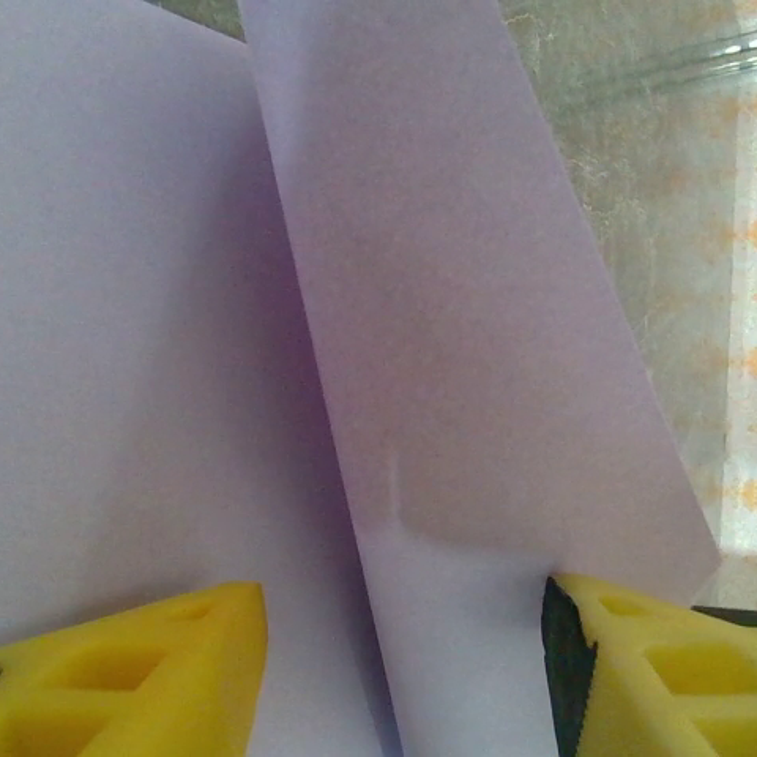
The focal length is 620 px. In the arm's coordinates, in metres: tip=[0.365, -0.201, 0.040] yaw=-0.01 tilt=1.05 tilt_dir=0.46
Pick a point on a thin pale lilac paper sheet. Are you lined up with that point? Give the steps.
Thin pale lilac paper sheet: at (508, 456)
Spot straight below the gripper: (258, 573)
Error right in the picture: about 0.019 m
Error up in the picture: about 0.022 m
Picture right, in the arm's axes = (cos(yaw), sin(yaw)) = (cos(-0.01), sin(-0.01)) = (1.000, -0.010)
Picture up, in the arm's axes = (-sin(yaw), cos(yaw)) = (0.010, 1.000)
Move = error right * picture right + error up * picture up = 0.019 * (1.000, -0.010) + 0.022 * (0.010, 1.000) = (0.019, 0.022) m
Goal = tip + move = (0.365, -0.201) + (0.019, 0.022) = (0.384, -0.179) m
Distance to move = sqrt(0.019^2 + 0.022^2) = 0.029 m
Lined up (within 0.02 m)? 0.029 >= 0.02, so no
